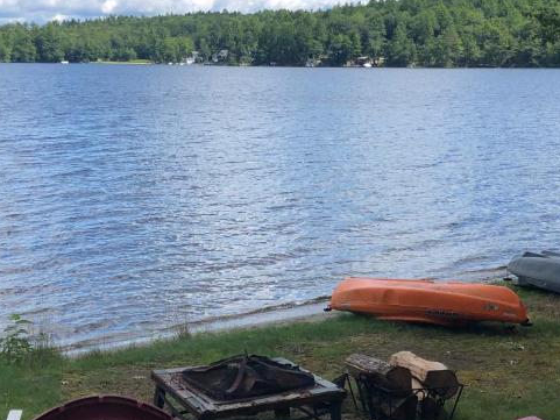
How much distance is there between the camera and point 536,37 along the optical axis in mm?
20116

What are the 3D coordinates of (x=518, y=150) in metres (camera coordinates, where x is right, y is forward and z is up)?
(12.44, 47.44, 3.09)

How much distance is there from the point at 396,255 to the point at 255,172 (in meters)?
16.3

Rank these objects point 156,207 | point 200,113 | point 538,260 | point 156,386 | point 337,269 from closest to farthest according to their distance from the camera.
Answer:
point 156,386
point 538,260
point 337,269
point 156,207
point 200,113

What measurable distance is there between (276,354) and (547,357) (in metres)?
3.03

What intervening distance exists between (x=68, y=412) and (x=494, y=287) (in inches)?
343

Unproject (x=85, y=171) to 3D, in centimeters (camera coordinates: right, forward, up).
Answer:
(-774, 3656, 152)

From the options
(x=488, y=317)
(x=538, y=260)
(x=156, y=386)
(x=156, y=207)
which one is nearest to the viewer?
(x=156, y=386)

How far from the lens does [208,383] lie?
7193 millimetres

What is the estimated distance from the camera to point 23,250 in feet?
71.4

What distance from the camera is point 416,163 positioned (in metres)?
41.0

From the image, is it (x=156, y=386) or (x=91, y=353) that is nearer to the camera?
(x=156, y=386)

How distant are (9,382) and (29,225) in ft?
52.7

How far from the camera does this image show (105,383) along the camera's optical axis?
30.5ft

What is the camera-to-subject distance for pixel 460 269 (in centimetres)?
2019

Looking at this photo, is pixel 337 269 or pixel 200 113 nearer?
pixel 337 269

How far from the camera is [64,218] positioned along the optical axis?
26.1m

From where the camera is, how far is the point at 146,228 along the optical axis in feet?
81.2

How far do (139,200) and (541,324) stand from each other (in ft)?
63.9

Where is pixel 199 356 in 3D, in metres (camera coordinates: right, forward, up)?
(-0.93, 10.57, -1.70)

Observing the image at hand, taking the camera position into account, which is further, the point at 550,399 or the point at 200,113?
the point at 200,113

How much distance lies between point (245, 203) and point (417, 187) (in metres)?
7.30

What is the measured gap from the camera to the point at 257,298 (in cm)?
1721
